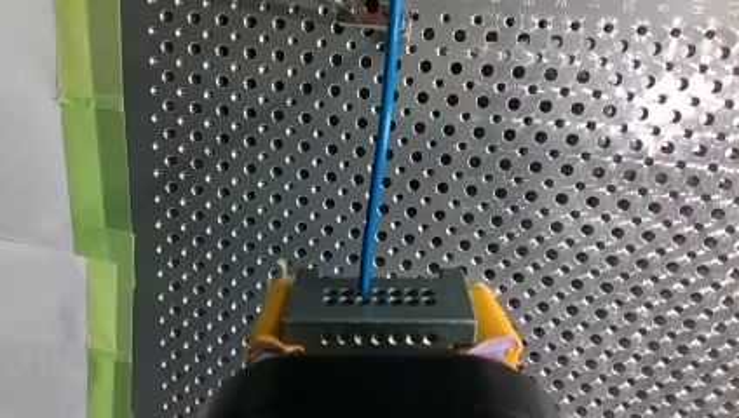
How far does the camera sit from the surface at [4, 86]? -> approx. 39.2 cm
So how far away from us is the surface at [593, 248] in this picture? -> approx. 36.4 cm
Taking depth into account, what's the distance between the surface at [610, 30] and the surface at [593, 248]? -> approx. 14.2 cm
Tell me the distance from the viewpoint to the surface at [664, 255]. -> approx. 35.9 cm
